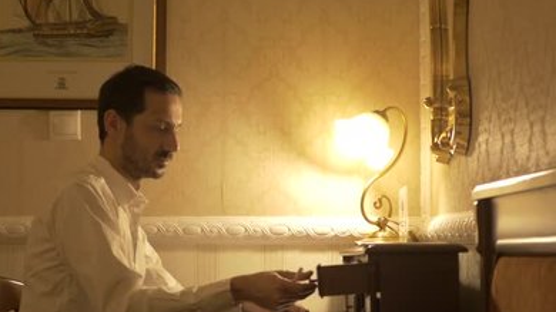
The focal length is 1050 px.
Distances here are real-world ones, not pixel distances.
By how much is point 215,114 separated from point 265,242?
494 mm

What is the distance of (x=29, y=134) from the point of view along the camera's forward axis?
374 centimetres

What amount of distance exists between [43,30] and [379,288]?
5.60 ft

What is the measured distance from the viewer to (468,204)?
3.05 metres

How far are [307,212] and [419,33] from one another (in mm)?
768

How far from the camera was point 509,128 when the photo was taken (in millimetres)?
2564

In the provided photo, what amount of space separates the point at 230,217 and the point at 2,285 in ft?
3.62

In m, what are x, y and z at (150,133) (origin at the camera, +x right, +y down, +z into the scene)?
(-0.32, -0.06, 2.63)

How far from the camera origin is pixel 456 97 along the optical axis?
9.87ft

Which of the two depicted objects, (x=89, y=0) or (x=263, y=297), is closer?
(x=263, y=297)

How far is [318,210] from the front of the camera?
3.75 m

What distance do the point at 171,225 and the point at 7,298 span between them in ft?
3.22

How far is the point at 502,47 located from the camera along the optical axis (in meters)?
2.65

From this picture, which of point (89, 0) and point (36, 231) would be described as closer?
point (36, 231)

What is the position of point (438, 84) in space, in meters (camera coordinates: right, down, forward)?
(0.51, -0.22, 3.32)

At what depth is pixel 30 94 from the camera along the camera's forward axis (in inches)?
147

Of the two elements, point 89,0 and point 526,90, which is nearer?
point 526,90

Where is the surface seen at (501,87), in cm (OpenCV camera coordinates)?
(56, -17, 265)

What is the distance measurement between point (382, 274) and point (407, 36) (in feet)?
4.26

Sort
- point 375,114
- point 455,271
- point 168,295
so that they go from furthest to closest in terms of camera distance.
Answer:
point 375,114
point 455,271
point 168,295

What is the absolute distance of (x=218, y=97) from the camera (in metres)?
3.78

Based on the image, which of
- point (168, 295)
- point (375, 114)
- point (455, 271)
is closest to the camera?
point (168, 295)

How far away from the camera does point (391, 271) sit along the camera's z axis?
2776 mm
